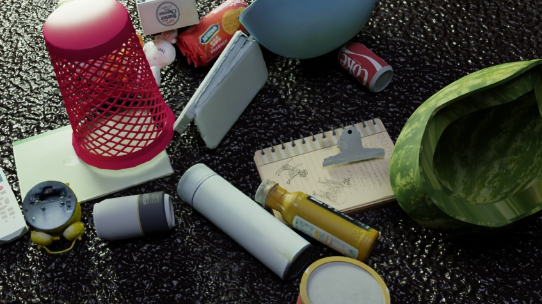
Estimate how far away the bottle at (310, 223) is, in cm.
86.1
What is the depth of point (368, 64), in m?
1.016
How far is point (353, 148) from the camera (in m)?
0.916
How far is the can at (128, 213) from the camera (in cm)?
90.5
